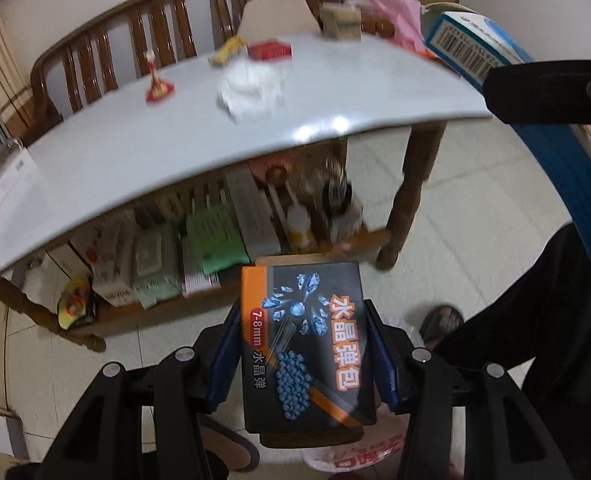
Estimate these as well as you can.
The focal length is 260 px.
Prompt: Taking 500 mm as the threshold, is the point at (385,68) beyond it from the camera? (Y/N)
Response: N.

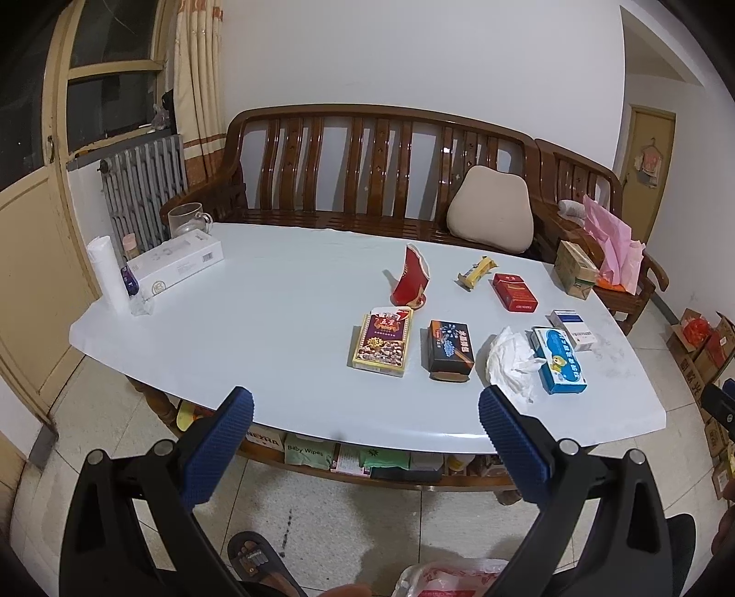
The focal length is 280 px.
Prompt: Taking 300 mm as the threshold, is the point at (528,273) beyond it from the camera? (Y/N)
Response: Y.

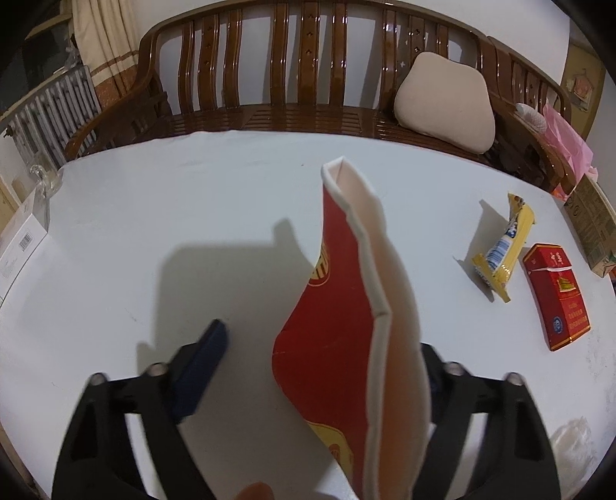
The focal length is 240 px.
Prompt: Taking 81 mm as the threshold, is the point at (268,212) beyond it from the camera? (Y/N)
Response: Y.

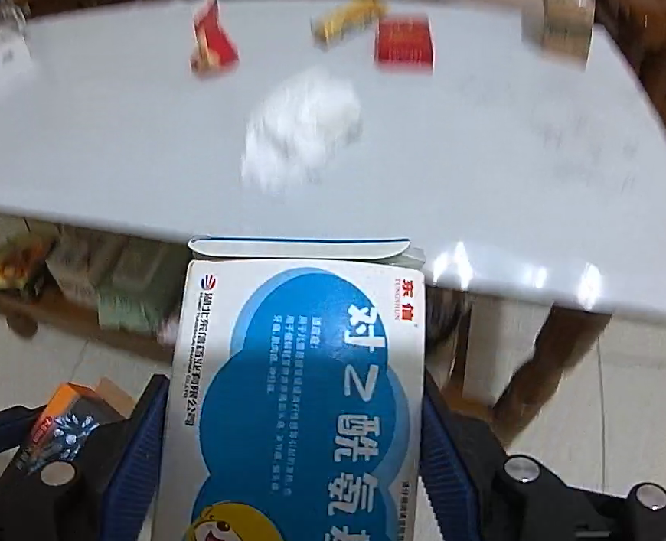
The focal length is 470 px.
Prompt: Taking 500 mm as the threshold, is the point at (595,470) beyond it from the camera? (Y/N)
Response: Y.

